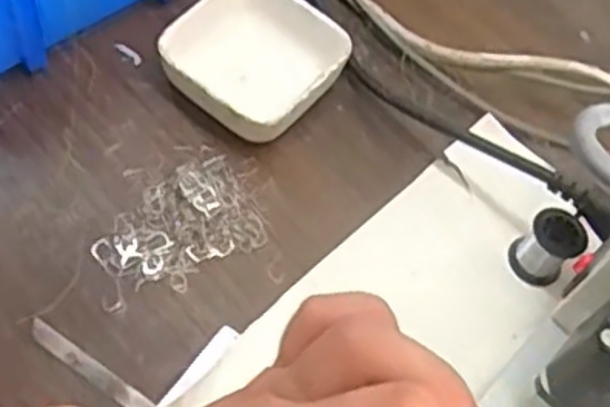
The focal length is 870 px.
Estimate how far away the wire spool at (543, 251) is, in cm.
42.6
